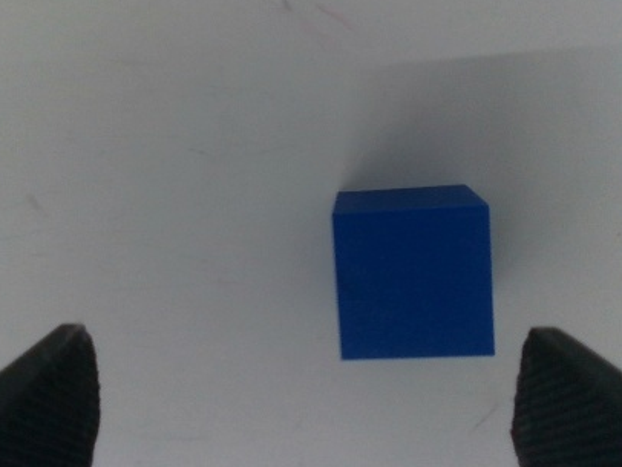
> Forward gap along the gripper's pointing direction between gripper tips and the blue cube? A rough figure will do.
10 cm
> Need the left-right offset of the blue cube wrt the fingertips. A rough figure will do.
4 cm to the right
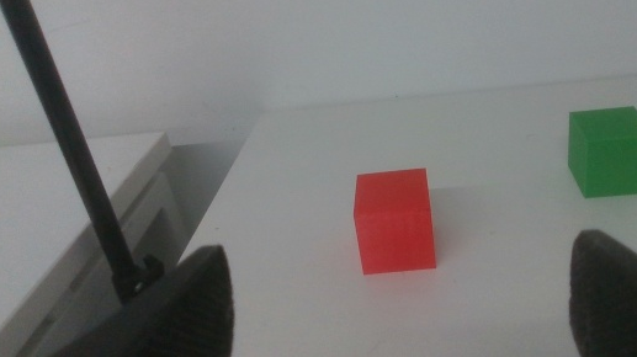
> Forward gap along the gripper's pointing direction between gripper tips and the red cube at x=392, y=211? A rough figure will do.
22 cm
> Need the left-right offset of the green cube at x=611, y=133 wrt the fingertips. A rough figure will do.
16 cm to the right
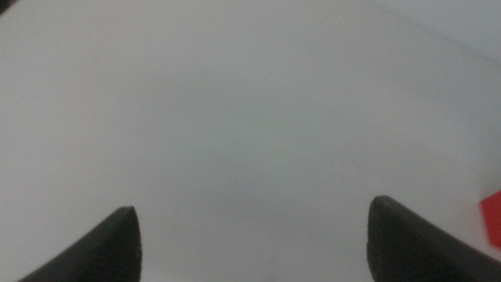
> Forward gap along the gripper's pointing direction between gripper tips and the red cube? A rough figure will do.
22 cm
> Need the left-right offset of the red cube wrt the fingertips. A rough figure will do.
24 cm to the right
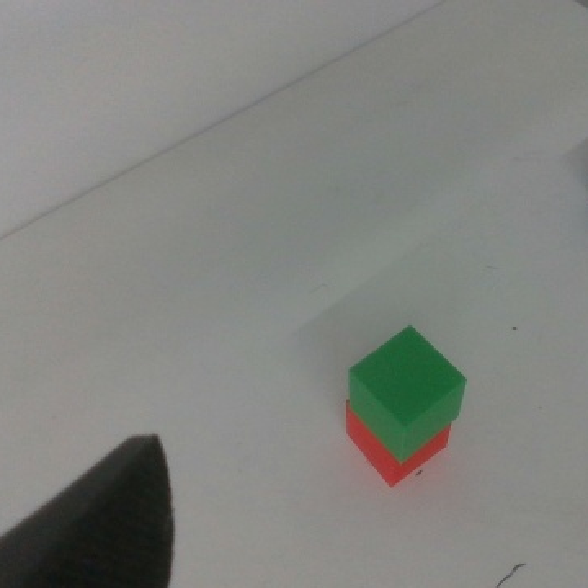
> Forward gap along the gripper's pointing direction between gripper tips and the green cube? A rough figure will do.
28 cm
